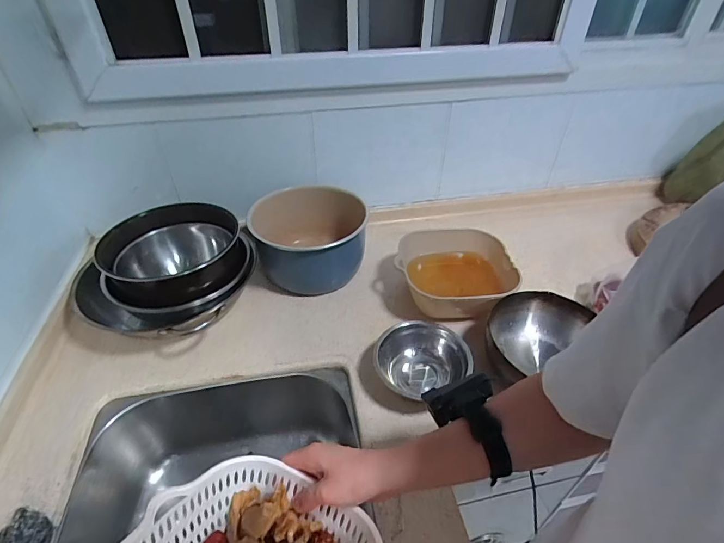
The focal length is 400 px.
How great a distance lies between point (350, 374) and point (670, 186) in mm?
1077

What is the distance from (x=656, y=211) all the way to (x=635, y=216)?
0.144 metres

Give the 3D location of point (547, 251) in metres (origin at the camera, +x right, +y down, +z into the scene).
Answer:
(0.458, -0.050, 0.981)

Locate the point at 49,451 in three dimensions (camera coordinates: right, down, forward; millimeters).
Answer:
(-429, 247, 547)

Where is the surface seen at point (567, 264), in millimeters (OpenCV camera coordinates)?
(491, -18, 952)

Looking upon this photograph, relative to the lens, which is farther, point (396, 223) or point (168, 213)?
point (396, 223)

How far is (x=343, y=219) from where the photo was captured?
88.9 centimetres

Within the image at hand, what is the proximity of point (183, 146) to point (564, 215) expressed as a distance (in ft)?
3.234

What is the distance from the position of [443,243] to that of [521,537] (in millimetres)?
672

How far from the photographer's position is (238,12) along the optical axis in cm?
68.0

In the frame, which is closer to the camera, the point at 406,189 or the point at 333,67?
the point at 333,67

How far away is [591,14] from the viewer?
0.845 m

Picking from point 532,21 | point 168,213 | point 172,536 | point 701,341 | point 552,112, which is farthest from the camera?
point 552,112

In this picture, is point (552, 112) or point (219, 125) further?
point (552, 112)

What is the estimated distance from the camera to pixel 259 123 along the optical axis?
83.9 centimetres

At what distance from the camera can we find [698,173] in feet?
3.460

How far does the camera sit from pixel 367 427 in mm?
579

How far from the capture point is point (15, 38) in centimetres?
63.0

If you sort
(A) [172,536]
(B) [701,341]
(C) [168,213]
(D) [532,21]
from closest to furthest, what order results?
(B) [701,341] → (A) [172,536] → (C) [168,213] → (D) [532,21]

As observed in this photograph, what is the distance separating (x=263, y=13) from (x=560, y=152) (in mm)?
849

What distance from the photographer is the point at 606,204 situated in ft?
3.797

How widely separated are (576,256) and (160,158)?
38.21 inches

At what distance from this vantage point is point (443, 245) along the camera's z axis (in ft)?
2.772
